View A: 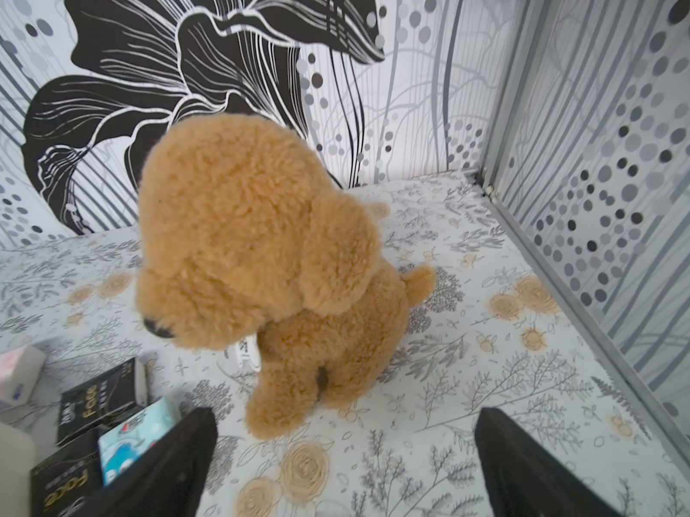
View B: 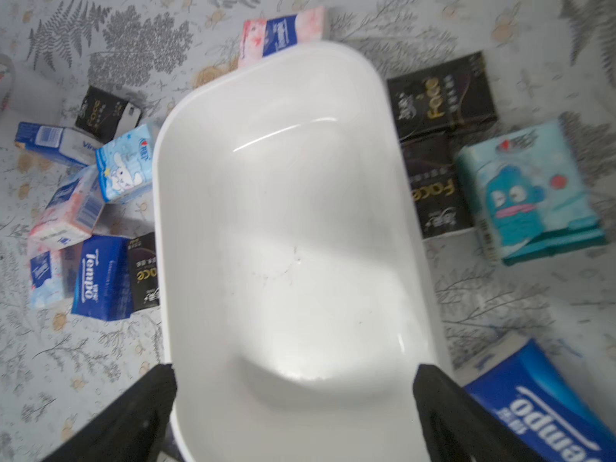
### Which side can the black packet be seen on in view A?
left

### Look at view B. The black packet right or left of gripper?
right

